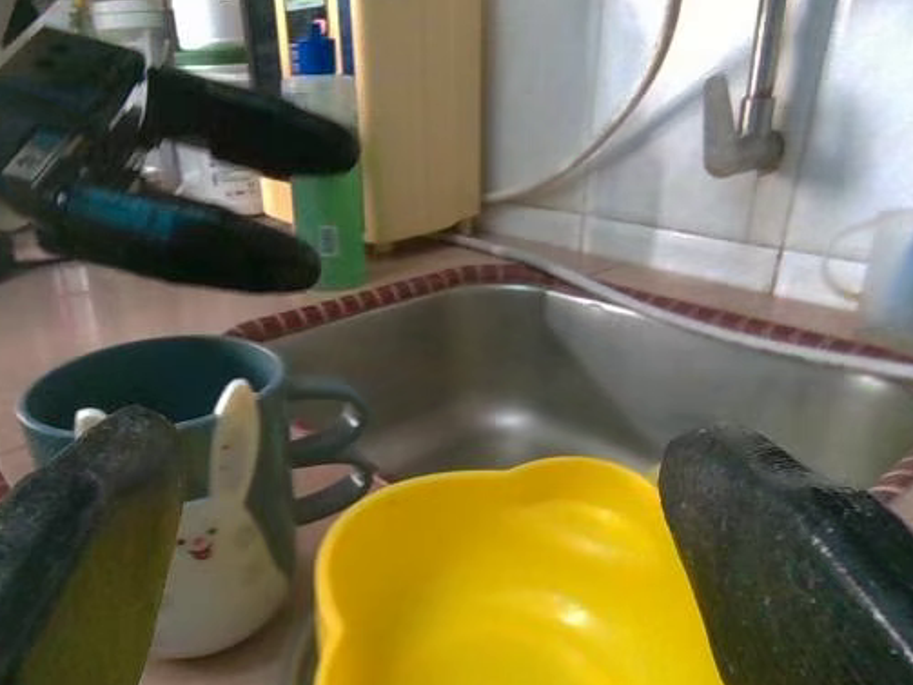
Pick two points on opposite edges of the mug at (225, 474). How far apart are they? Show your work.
Real size ≈ 10.1 cm
Edges: (143, 340), (288, 577)
Size in the image = √((288 - 143)² + (577 - 340)²) = 278 px
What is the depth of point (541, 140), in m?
0.720
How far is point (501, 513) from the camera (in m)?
0.240
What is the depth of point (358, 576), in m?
0.205
